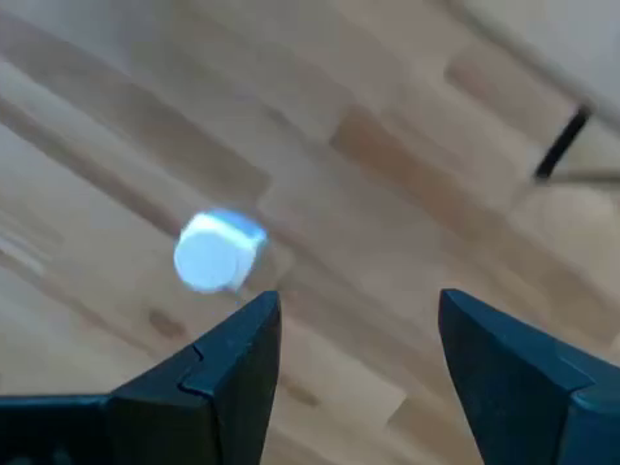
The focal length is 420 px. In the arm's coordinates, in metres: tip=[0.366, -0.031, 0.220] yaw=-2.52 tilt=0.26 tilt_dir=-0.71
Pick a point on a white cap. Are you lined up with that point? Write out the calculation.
White cap: at (221, 240)
Going straight down, the gripper lands at: (357, 226)
Offset right in the picture ~ -0.083 m
Offset up in the picture ~ -0.001 m
Picture right, in the arm's axes = (cos(yaw), sin(yaw)) = (cos(-2.52), sin(-2.52)) = (-0.813, -0.582)
Picture up, in the arm's axes = (-sin(yaw), cos(yaw)) = (0.582, -0.813)
Move = offset right * picture right + offset up * picture up = -0.083 * (-0.813, -0.582) + (-0.001) * (0.582, -0.813) = (0.067, 0.049) m
Goal = tip + move = (0.366, -0.031) + (0.067, 0.049) = (0.433, 0.018) m
Length of the move = sqrt(0.067**2 + 0.049**2) = 0.083 m
Lined up (within 0.02 m)? 0.083 >= 0.02, so no
